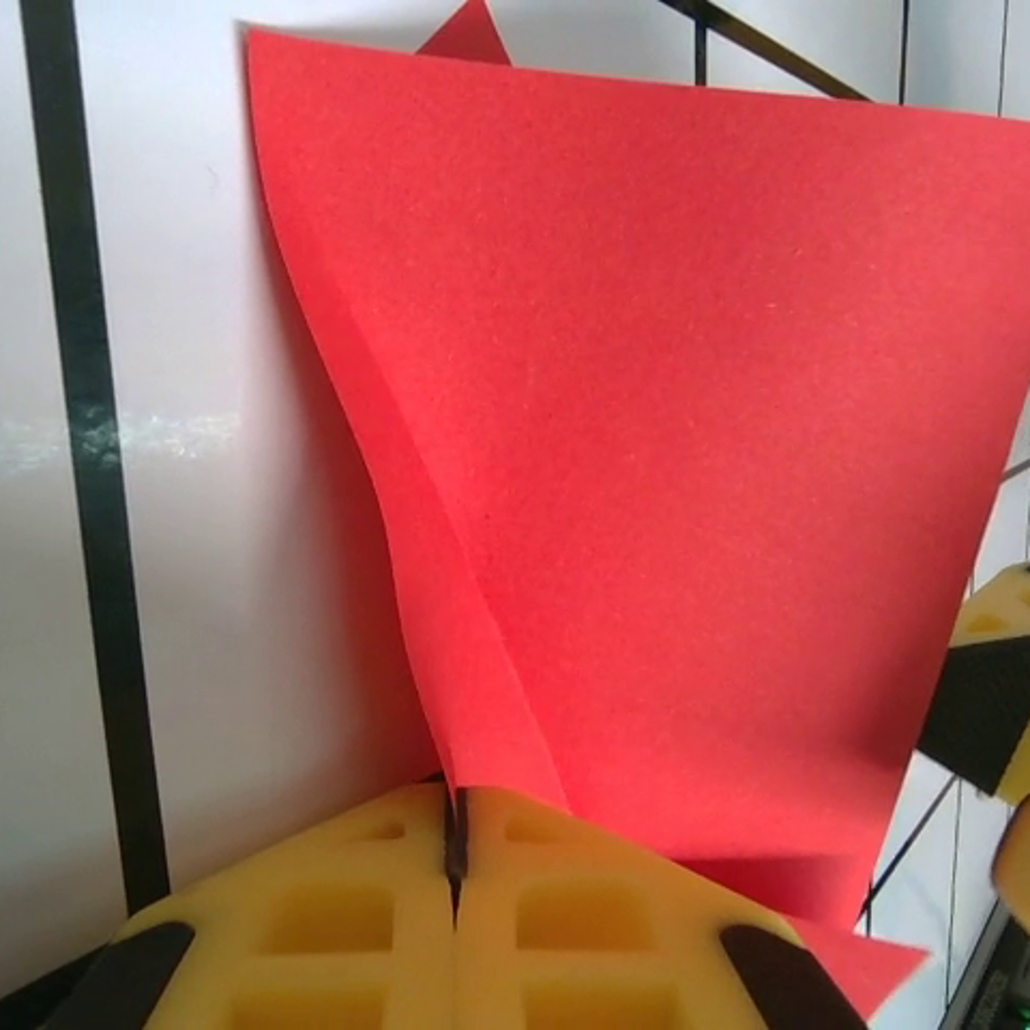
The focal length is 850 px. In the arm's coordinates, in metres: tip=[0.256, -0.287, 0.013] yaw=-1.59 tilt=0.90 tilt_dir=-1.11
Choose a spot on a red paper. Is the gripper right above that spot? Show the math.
Red paper: at (679, 355)
Going straight down, the gripper lands at: (423, 815)
Offset right in the image: about 0.023 m
Offset up in the image: about 0.052 m
Image right, in the arm's axes = (cos(yaw), sin(yaw)) = (cos(-1.59), sin(-1.59)) = (-0.019, -1.000)
Image up, in the arm's axes = (-sin(yaw), cos(yaw)) = (1.000, -0.019)
Move = offset right * image right + offset up * image up = 0.023 * (-0.019, -1.000) + 0.052 * (1.000, -0.019) = (0.052, -0.024) m
New position = tip + move = (0.256, -0.287) + (0.052, -0.024) = (0.308, -0.311) m
Distance to move = sqrt(0.052^2 + (-0.024)^2) = 0.057 m
Lined up (within 0.02 m)? 0.057 >= 0.02, so no
